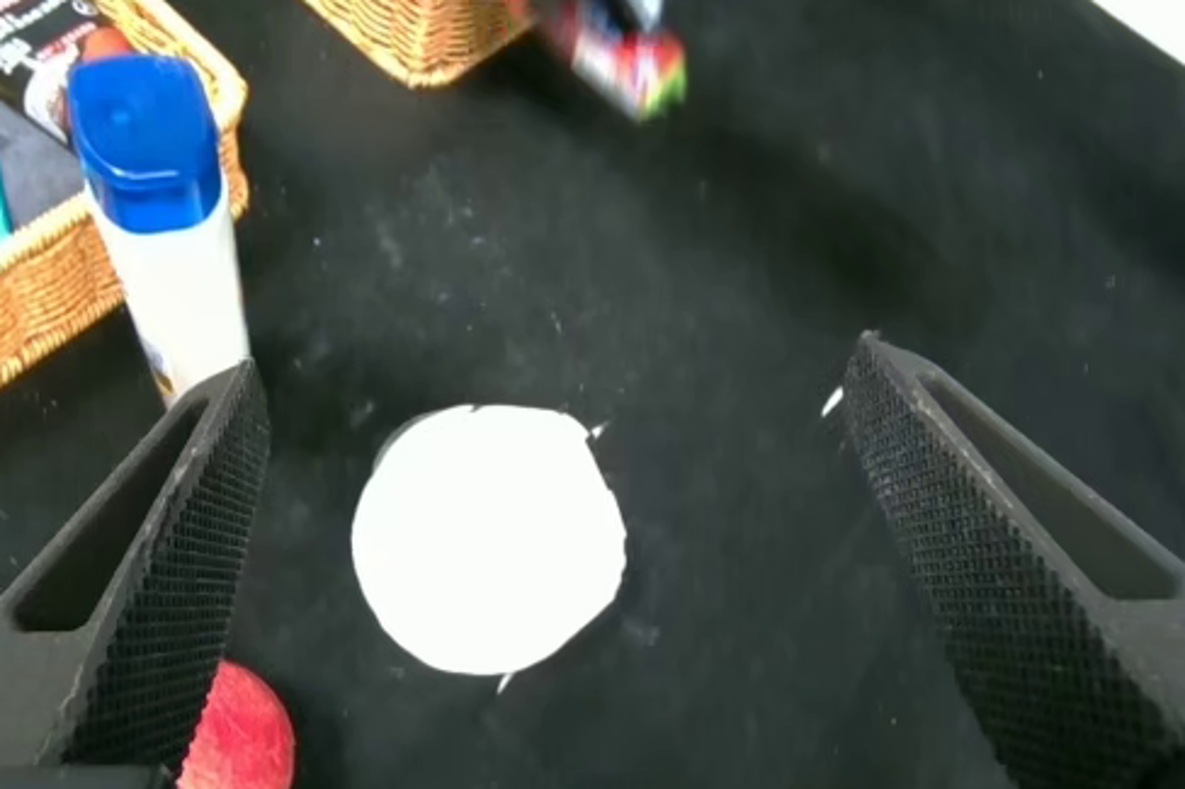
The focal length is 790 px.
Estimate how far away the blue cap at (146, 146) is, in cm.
19.2
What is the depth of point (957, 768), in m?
0.327
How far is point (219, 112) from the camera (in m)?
0.308
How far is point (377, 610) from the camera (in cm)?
30.0
